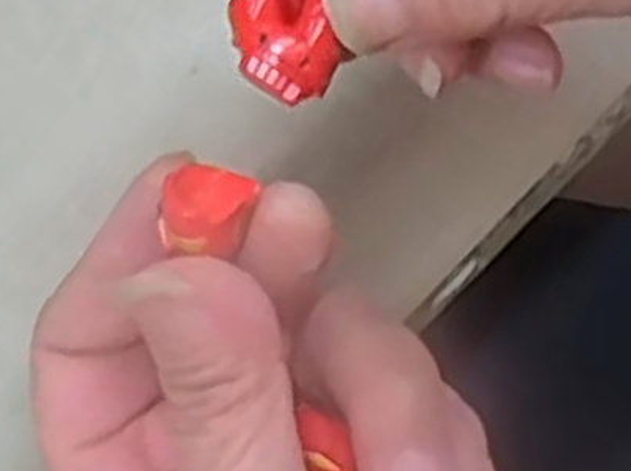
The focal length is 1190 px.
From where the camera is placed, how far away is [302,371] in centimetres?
22.2

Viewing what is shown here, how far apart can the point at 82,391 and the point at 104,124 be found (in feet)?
0.232

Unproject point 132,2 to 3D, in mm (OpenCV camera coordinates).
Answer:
(-42, -54, 271)

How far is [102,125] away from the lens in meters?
0.262

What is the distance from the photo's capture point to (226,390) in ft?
0.626

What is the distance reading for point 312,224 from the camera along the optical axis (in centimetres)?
20.1

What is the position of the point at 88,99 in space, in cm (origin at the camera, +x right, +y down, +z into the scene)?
(-5.1, -3.0, 26.4)

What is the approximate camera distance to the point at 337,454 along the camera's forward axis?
0.209m

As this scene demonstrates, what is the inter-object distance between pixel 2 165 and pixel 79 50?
3.1cm

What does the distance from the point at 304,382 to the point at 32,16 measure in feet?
0.361

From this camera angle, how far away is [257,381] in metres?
0.193

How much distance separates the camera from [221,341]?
0.189 meters

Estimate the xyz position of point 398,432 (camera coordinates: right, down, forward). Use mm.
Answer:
(14, 32, 199)

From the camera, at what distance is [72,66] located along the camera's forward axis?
0.266 m

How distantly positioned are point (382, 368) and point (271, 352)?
0.022m

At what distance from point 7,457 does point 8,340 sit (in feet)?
0.079

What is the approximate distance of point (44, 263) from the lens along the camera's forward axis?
0.254 meters
